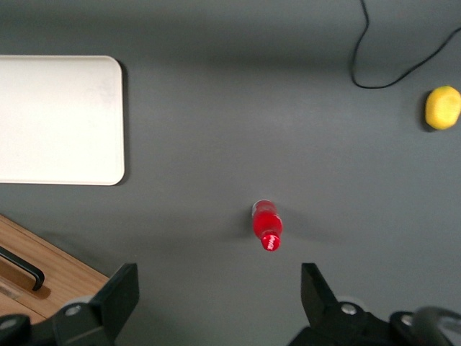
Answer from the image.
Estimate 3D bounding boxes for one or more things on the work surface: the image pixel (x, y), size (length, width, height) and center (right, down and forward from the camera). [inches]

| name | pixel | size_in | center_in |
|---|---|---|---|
| red bottle | [268, 227] | [1.8, 1.6, 7.4] | [2.5, 3.3, 19.8] |

